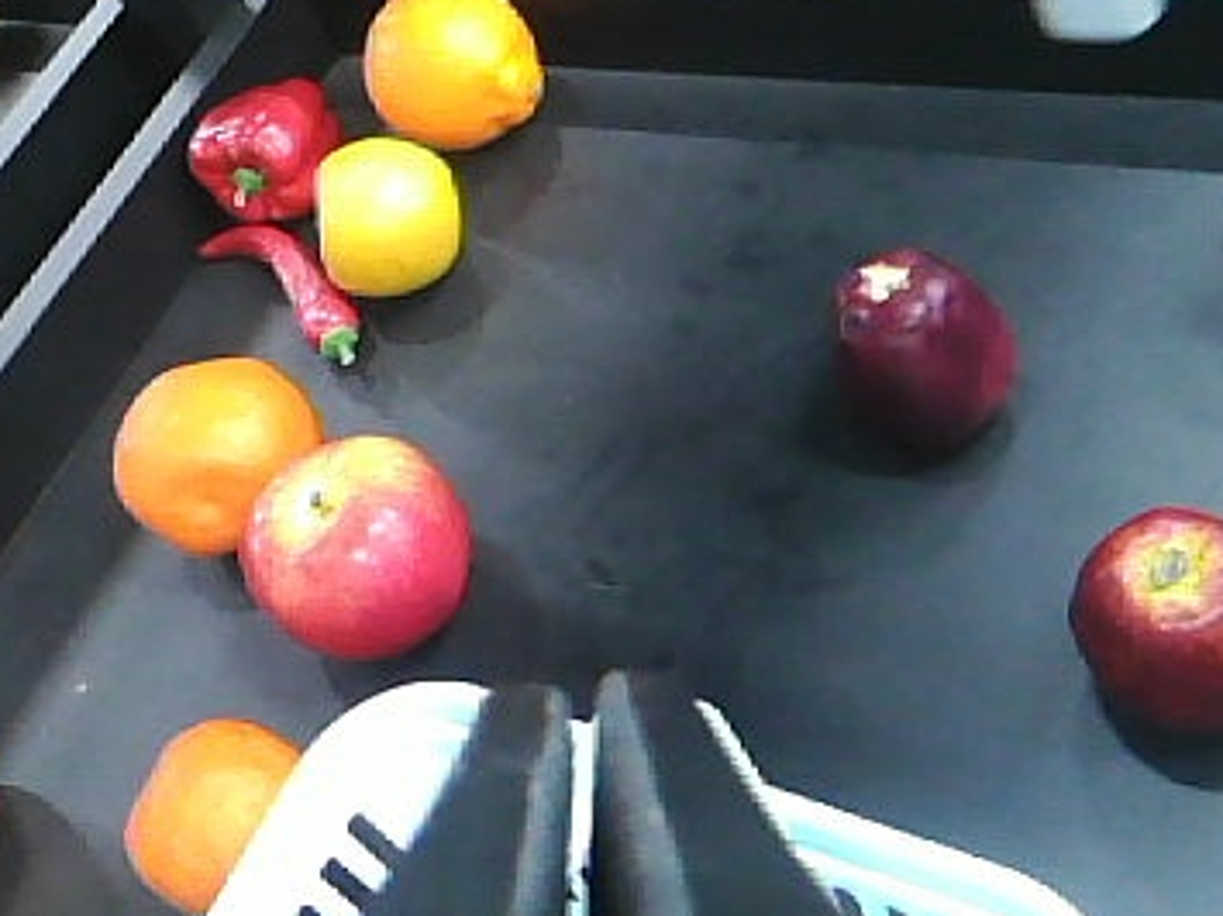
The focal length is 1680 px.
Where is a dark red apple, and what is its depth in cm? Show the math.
Position in the image: (1183, 600)
Edges: (1183, 507), (1183, 731)
Apparent size = 731 - 507 = 224 px
True size: about 7.7 cm
Distance = focal length * true size / apparent size = 1680 * 7.7 / 224 = 57.8 cm
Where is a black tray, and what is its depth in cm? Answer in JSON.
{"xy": [752, 125], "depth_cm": 89.9}
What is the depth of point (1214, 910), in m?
0.578
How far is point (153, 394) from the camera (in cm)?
79.5
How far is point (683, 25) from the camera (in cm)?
91.3
